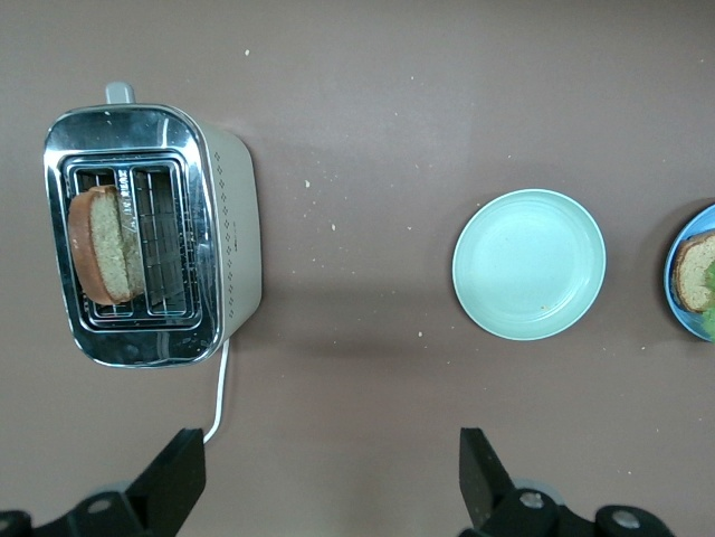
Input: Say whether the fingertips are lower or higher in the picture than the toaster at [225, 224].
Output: Lower.
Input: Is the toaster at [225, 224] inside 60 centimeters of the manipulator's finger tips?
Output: Yes.
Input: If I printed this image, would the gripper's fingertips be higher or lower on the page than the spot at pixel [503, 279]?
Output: Lower.
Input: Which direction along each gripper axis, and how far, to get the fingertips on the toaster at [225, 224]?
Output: Left: 12.5 centimeters, up: 8.7 centimeters, forward: 27.3 centimeters.
